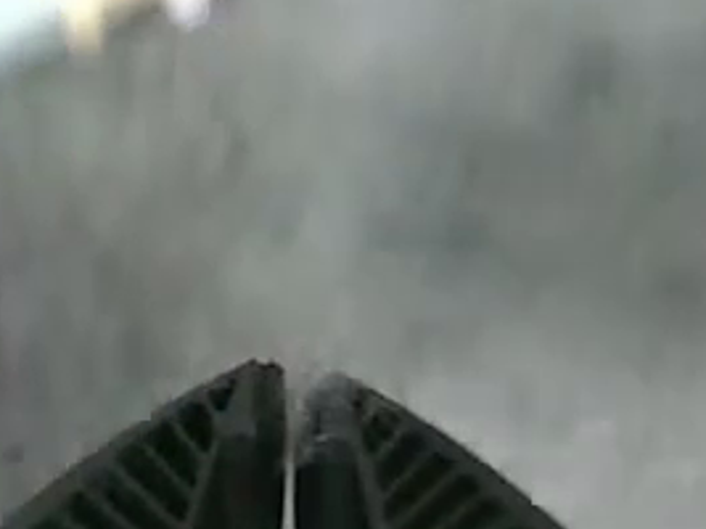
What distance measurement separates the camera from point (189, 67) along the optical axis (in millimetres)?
144

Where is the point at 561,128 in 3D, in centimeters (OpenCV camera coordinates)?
(2.5, -1.6, 14.1)

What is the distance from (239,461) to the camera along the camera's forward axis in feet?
0.376

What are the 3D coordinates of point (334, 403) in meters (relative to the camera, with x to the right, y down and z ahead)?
(-0.002, 0.015, 0.131)

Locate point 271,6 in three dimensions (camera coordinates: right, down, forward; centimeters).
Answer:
(-1.0, -3.1, 14.2)

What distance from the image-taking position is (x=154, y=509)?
10.6cm

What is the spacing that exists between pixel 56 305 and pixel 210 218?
22 mm

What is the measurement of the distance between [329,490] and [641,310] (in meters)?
0.048

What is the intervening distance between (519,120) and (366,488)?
0.169 feet

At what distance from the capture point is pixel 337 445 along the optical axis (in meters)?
0.120

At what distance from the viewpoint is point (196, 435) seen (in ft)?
0.394

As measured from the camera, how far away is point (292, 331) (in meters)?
0.148

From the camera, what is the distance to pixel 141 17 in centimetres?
14.4

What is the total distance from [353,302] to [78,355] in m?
0.035

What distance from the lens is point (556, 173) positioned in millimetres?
142

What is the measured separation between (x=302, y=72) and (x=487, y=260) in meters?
0.032

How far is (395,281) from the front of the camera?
14.6 cm

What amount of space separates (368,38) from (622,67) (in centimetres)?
3.0
